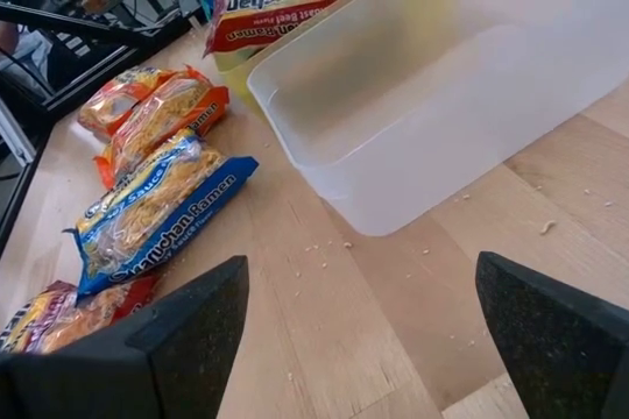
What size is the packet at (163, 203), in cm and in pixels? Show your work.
Physical size ≈ 12.5 cm
Edge pixels: (82, 274), (221, 154)
Size in the image = √((221 - 82)² + (274 - 154)²) = 184 px
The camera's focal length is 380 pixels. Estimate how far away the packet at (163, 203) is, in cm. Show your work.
Distance from the camera = focal length × physical size / size in the image = 380 × 12.5 / 184 = 25.8 cm
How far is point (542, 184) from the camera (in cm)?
18.0
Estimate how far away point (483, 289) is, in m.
0.10
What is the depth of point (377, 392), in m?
0.15
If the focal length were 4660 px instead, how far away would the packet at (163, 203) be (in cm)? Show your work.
Distance from the camera = focal length × physical size / size in the image = 4660 × 12.5 / 184 = 316.6 cm
